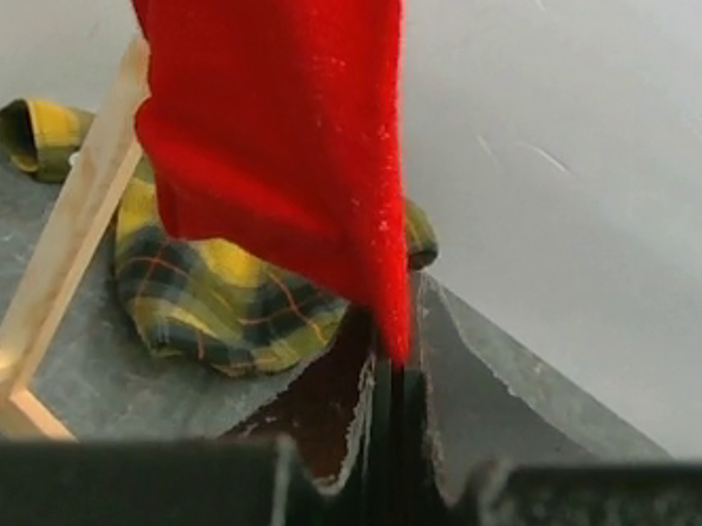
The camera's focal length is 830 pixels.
How much depth separates the limp red fabric sock at (275, 1) from the point at (256, 398)?
1. 80.8 centimetres 2. 47.9 centimetres
2
Find the distance between the point at (85, 9) and the camera.
1. 69.7 centimetres 2. 350.4 centimetres 3. 204.5 centimetres 4. 119.3 centimetres
1
Need to know how much deeper the point at (540, 53) is than the point at (159, 32).
1. 41.6 centimetres 2. 66.9 centimetres
2
What distance is the point at (639, 296) from the camera at?
1. 243.2 centimetres 2. 82.3 centimetres 3. 47.9 centimetres 4. 141.5 centimetres
2
Work out how far the point at (483, 336) is from the camera's viewpoint.
1. 83.2 centimetres 2. 151.3 centimetres
1
What distance separates the point at (390, 252) from the camera?
1. 11.7 centimetres 2. 22.3 centimetres
1
